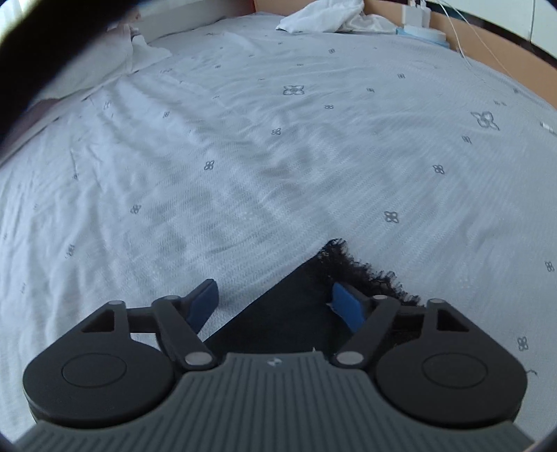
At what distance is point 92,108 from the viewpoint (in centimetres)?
43.5

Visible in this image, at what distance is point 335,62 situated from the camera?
0.364 m

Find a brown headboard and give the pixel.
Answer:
[496, 49]

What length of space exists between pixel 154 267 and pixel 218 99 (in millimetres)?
250

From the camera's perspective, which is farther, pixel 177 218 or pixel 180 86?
pixel 180 86

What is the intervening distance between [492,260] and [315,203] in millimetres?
143

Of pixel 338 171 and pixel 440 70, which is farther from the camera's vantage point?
pixel 440 70

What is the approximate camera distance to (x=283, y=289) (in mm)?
147

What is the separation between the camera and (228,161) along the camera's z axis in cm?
23.2

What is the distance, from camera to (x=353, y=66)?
0.347 metres

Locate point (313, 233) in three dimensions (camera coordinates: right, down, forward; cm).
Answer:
(2.5, 0.9, 17.4)

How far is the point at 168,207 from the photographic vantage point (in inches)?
8.11

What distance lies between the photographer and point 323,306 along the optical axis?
12.7 centimetres

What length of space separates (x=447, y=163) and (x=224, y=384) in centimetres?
24.4

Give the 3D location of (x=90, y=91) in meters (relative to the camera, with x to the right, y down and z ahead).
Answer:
(-0.516, -0.359, 0.521)

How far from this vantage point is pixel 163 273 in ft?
0.549

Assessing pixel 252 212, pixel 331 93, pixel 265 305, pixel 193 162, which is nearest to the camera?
pixel 265 305

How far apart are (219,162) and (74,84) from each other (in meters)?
0.671
